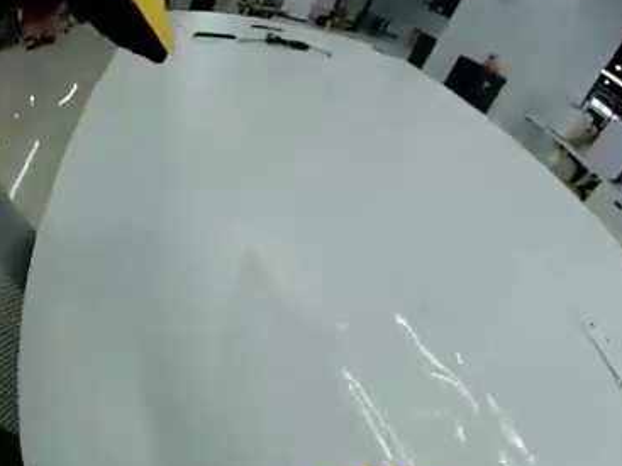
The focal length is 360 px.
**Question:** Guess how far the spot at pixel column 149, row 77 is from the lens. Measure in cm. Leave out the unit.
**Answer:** 54.3

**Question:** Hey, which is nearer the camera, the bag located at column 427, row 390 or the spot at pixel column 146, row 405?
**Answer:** spot at pixel column 146, row 405

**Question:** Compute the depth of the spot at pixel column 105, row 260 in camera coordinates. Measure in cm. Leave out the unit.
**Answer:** 24.7

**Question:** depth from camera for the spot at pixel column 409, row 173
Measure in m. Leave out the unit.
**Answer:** 0.517

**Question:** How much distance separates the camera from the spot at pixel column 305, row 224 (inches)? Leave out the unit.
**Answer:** 13.6

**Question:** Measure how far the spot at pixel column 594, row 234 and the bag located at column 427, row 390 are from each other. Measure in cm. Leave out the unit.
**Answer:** 78.0

